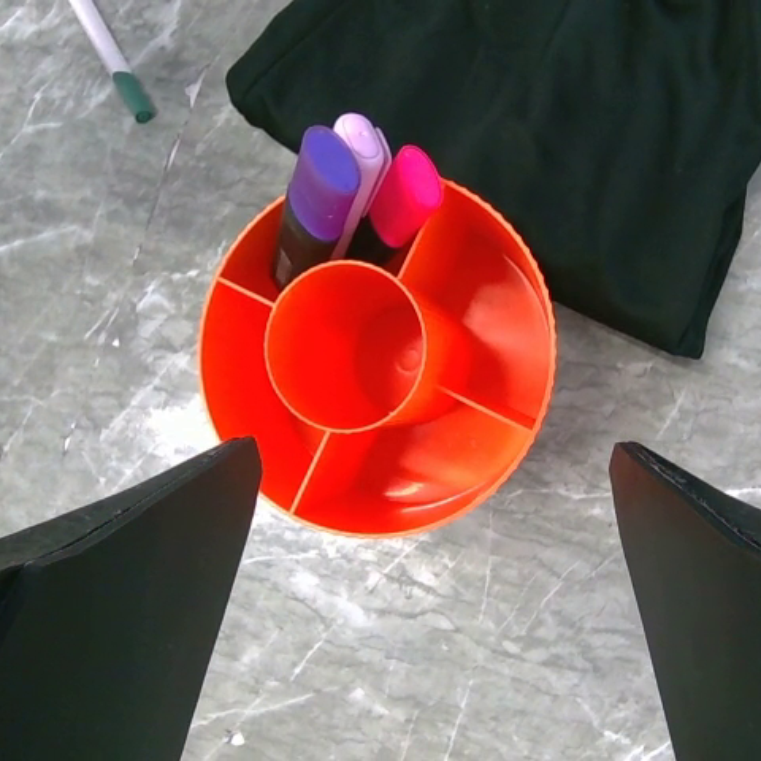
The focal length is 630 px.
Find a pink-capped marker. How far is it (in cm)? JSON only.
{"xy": [405, 191], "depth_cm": 23.0}
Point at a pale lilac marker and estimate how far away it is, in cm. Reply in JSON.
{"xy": [359, 151], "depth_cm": 21.3}
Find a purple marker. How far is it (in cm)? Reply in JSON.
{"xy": [314, 198], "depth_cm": 20.8}
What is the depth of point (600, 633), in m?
0.319
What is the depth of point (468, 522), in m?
0.334
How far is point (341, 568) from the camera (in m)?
0.347
